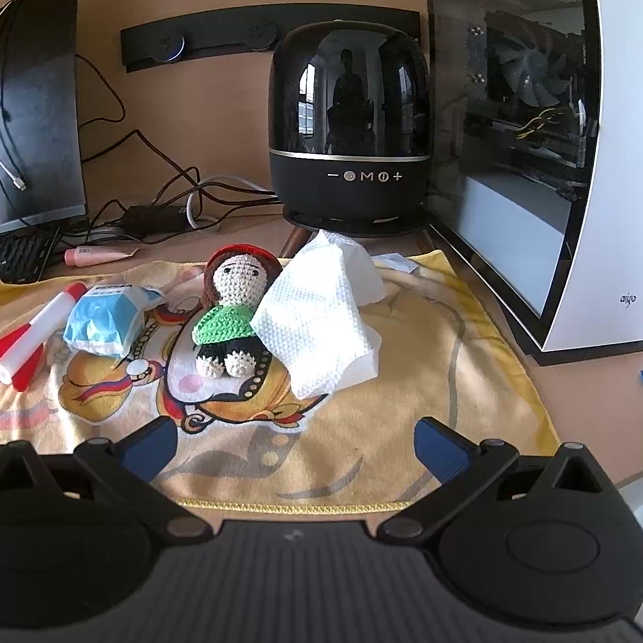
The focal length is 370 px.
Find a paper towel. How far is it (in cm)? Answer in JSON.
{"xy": [308, 322], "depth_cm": 27.7}
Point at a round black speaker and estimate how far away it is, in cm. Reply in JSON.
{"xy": [349, 110], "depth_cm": 34.3}
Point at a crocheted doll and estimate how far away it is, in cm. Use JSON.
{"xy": [240, 273], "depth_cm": 31.6}
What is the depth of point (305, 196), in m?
0.40
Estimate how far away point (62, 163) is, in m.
0.41
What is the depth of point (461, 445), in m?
0.09
